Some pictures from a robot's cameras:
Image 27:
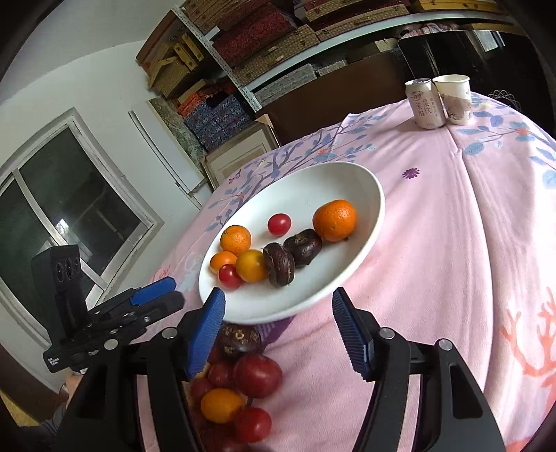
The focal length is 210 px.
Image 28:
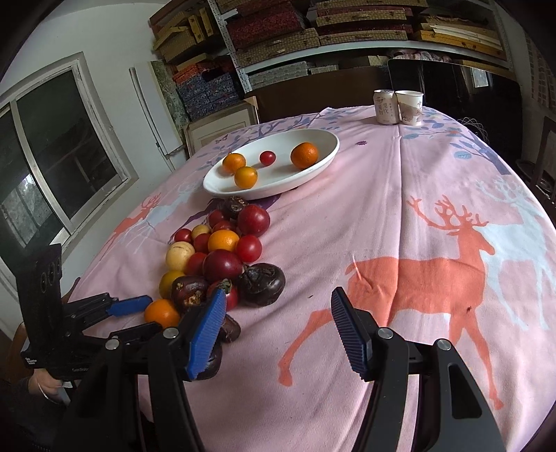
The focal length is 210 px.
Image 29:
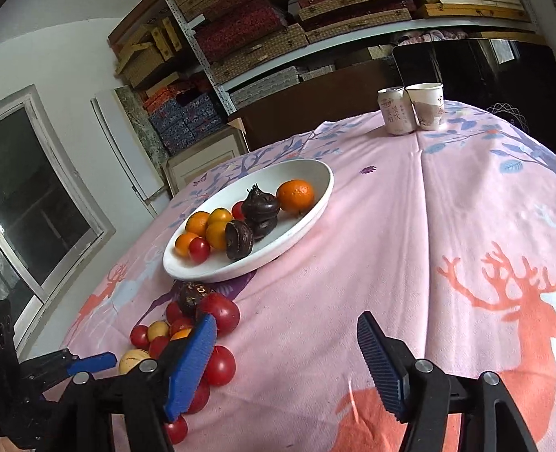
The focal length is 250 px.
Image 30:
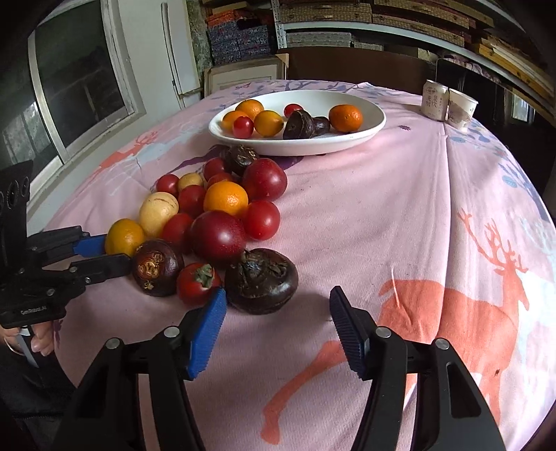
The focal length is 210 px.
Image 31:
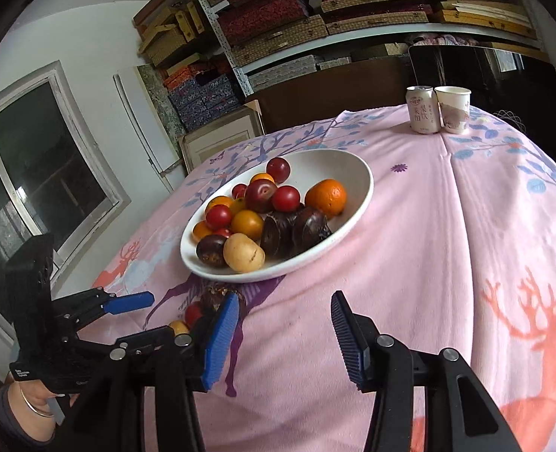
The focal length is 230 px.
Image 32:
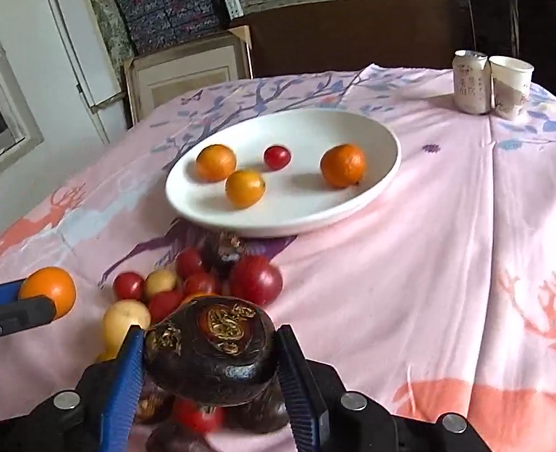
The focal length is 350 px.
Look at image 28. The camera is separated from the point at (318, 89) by 106 centimeters.
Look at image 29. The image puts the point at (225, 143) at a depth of 136 centimeters.
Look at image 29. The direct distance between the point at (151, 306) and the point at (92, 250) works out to 123 centimeters.
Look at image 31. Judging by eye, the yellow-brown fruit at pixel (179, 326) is 19 centimeters from the camera.
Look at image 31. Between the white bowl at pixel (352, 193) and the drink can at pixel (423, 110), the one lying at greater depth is the drink can.
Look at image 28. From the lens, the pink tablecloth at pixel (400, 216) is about 21 centimeters away.
